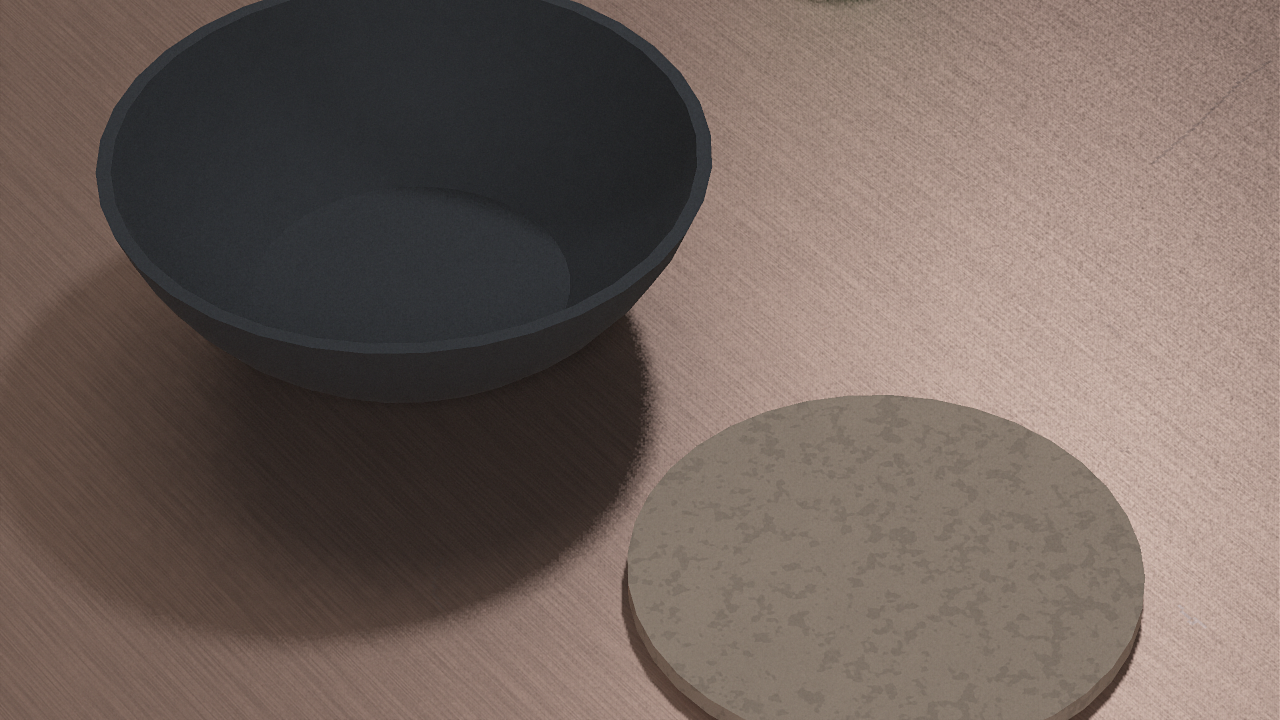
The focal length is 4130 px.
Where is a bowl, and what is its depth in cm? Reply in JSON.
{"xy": [404, 187], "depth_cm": 87.4}
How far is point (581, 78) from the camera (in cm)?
86.5
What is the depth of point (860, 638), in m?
0.772
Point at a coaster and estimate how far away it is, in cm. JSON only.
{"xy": [885, 568], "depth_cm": 78.6}
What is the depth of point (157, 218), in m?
0.837
